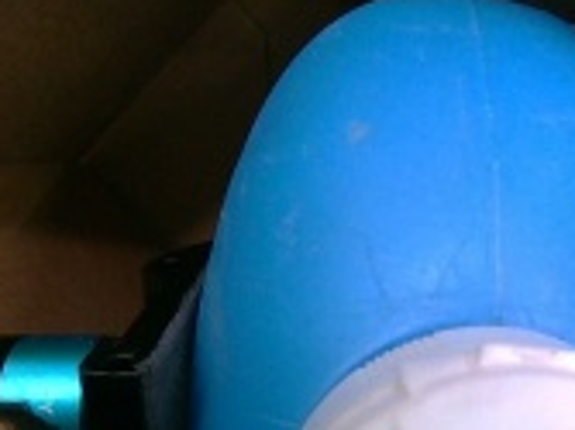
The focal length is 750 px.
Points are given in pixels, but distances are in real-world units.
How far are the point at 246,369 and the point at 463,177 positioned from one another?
0.03 metres

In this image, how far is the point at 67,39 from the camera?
0.16m

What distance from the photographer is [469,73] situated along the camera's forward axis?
83 millimetres

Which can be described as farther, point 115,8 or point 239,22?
point 239,22

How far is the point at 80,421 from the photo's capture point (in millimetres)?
78

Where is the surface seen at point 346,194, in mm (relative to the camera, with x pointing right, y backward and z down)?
(6, -79, -2)

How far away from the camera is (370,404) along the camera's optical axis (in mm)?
59

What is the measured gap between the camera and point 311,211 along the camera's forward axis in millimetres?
80

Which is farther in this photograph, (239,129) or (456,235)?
(239,129)

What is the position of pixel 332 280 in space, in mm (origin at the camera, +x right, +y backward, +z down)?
(5, -76, 7)

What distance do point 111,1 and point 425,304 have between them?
0.401 ft

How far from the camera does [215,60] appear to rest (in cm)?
24.1

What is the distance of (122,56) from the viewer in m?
0.20

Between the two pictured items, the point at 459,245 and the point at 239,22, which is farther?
the point at 239,22

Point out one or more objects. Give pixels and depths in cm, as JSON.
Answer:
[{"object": "blue bottle", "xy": [445, 266], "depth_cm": 7.3}]

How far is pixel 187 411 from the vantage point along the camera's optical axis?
8.7 centimetres
